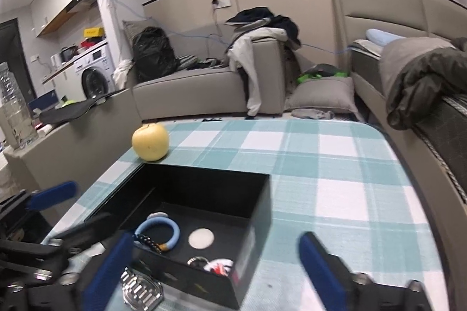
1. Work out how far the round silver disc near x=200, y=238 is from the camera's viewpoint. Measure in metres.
0.246
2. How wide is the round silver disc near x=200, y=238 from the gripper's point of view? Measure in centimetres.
2.9
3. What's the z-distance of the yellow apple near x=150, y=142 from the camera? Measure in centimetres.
39.2
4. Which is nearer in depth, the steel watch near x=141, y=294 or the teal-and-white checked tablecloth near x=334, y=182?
steel watch
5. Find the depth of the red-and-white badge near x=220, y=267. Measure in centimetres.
20.9
